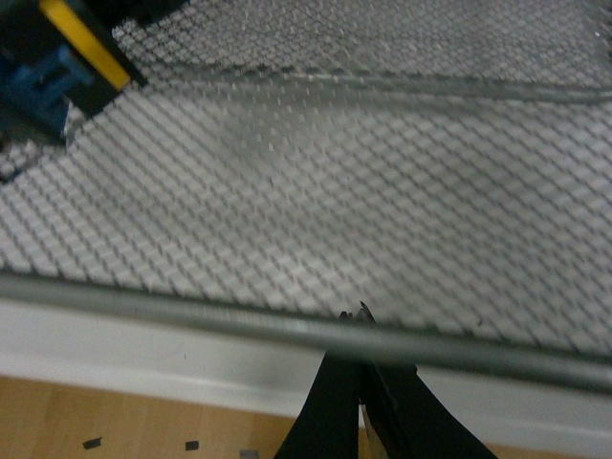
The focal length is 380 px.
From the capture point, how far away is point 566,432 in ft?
0.460

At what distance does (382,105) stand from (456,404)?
0.139 metres

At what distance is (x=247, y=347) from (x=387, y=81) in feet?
0.473

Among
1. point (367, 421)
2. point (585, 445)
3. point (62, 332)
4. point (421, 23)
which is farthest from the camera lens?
point (421, 23)

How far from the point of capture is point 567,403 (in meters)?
0.143

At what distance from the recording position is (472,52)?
192 mm

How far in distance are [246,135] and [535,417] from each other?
17.4 centimetres

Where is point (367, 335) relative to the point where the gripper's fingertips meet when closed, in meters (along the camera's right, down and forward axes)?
(0.006, 0.000, -0.016)

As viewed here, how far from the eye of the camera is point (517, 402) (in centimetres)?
14.5

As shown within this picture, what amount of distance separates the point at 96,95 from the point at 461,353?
0.099 meters

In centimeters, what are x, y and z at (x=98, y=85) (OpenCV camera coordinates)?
(-4.9, -3.5, 8.9)

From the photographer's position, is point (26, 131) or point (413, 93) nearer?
point (26, 131)

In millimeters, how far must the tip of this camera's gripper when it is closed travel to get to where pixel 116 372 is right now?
118

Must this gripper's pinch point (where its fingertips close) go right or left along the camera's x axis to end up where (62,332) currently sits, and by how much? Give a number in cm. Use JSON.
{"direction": "left", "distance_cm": 11.9}

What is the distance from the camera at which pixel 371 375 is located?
0.253ft

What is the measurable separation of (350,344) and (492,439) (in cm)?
10.0

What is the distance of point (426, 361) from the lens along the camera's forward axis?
7.4 centimetres

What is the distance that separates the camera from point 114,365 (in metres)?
0.166

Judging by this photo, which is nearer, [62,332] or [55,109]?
[55,109]

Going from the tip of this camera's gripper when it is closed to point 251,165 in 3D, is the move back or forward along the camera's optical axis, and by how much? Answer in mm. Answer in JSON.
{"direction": "forward", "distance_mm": 86}

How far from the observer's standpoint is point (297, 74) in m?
0.199

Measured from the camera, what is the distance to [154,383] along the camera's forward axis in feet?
0.531

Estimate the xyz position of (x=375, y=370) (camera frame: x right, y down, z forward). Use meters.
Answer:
(0.014, 0.027, 0.076)

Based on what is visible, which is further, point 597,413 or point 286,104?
point 286,104

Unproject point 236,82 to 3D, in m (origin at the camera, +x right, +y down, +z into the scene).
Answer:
(-0.037, -0.080, 0.202)

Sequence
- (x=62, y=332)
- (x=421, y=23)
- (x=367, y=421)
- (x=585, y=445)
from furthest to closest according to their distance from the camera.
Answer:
(x=421, y=23) → (x=62, y=332) → (x=585, y=445) → (x=367, y=421)

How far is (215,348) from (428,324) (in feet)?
0.293
